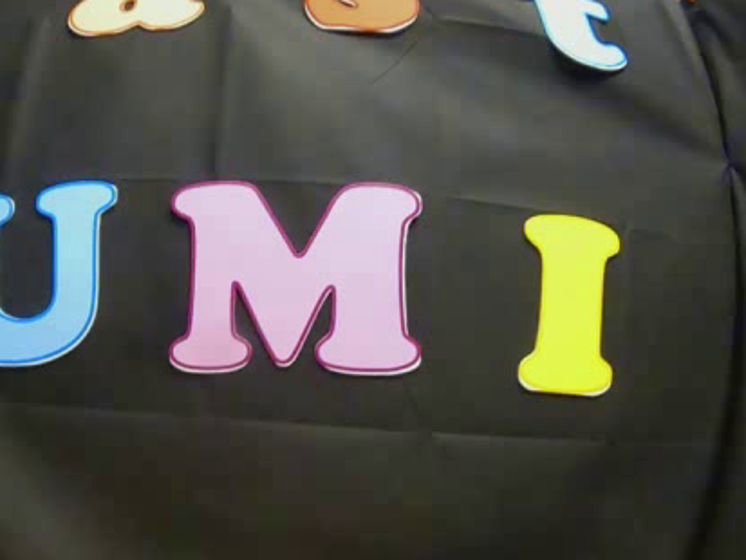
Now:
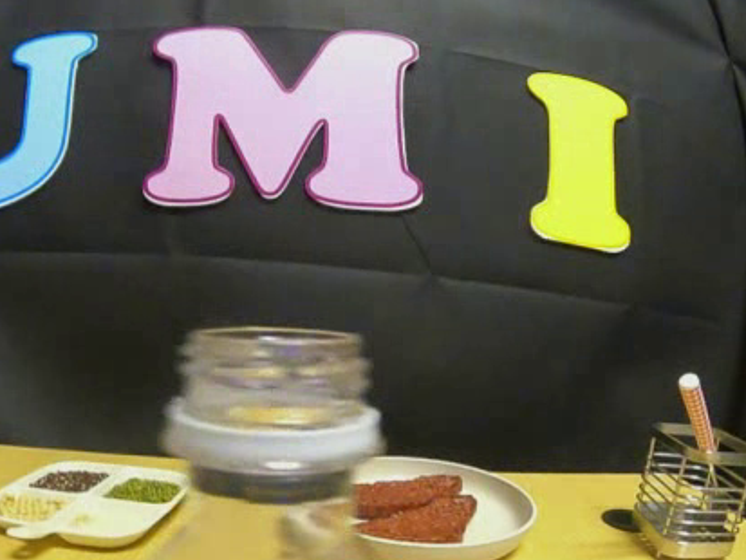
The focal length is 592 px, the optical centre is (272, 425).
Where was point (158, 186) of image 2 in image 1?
[182, 354]
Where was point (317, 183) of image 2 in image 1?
[325, 350]
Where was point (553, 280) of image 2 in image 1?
[538, 426]
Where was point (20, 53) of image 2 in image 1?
[43, 200]
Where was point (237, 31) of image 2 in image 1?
[250, 186]
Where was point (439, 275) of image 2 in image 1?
[434, 430]
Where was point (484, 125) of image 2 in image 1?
[481, 277]
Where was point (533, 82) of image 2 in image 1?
[530, 226]
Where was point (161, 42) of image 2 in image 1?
[178, 198]
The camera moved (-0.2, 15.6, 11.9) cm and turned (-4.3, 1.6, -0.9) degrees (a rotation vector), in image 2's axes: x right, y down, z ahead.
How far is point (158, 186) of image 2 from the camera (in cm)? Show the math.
Same point in image 1: (182, 354)
Lens distortion: too large to triangulate
Depth ≈ 65.6 cm
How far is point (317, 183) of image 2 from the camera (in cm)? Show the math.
Same point in image 1: (325, 350)
Lens distortion: too large to triangulate
Depth ≈ 65.0 cm
